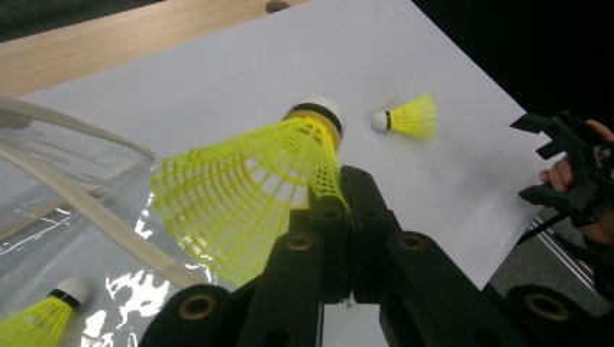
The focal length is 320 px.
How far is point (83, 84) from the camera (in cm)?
36.7
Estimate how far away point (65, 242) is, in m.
0.297
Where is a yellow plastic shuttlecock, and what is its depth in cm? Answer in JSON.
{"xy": [410, 119], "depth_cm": 43.2}
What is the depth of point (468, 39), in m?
0.676
